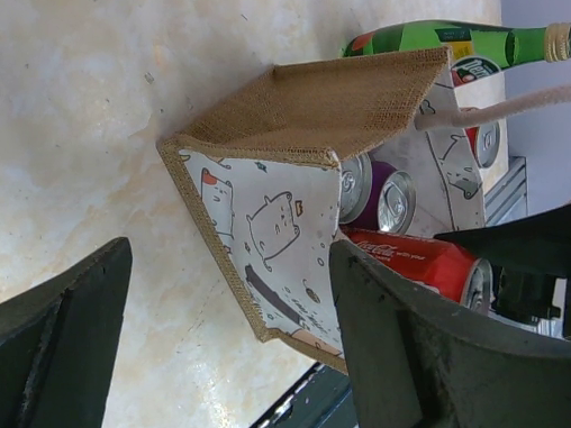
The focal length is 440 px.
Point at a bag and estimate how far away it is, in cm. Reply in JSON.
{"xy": [253, 166], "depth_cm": 26.1}
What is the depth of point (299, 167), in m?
0.231
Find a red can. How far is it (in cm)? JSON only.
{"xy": [441, 266], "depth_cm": 24.1}
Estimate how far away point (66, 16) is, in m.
0.274
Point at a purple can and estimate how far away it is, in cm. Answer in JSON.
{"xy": [388, 211], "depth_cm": 31.9}
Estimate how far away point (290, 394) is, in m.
0.460
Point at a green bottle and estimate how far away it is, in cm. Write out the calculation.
Pixel: (486, 51)
Edge pixels: (459, 84), (460, 21)
Apparent span = sqrt((460 - 459)**2 + (84 - 21)**2) = 63 px
Physical span ~ 5.2 cm
Distance = focal length * physical span / apparent span = 440 * 5.2 / 63 = 36.3 cm
